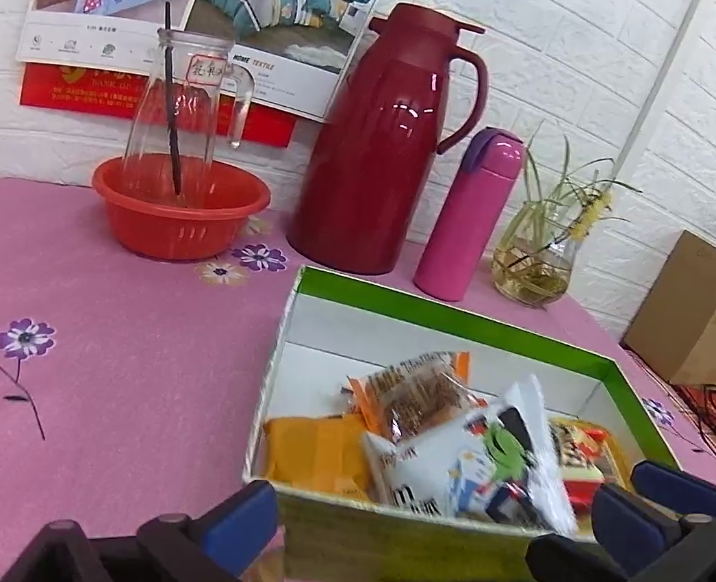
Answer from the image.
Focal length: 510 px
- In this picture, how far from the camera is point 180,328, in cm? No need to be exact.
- 38 cm
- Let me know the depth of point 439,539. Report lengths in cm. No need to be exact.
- 20 cm
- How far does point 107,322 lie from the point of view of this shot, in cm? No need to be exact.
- 36 cm
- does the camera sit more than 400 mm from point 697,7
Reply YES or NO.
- YES
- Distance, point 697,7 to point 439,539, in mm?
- 811 mm
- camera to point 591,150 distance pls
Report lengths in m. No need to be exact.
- 0.68 m
